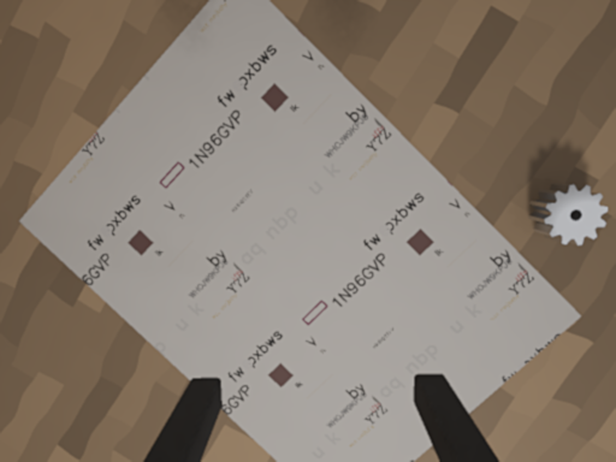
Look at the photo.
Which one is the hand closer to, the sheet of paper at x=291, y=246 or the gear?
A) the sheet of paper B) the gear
A
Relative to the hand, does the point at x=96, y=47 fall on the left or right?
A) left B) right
A
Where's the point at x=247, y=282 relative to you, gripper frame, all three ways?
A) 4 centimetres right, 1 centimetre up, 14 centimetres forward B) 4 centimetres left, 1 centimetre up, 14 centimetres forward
B
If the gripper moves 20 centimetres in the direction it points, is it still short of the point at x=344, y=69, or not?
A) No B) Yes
A
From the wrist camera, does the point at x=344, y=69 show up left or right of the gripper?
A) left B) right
B
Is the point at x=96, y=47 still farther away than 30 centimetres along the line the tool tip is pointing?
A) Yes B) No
B
